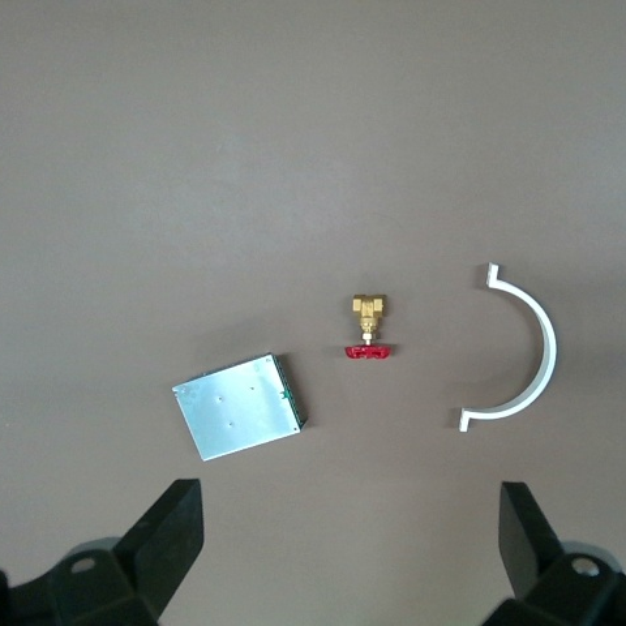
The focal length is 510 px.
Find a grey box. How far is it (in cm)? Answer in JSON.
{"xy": [238, 407], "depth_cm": 59.4}
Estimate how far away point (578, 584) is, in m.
0.10
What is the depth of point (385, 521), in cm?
64.4
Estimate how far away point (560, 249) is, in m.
0.58
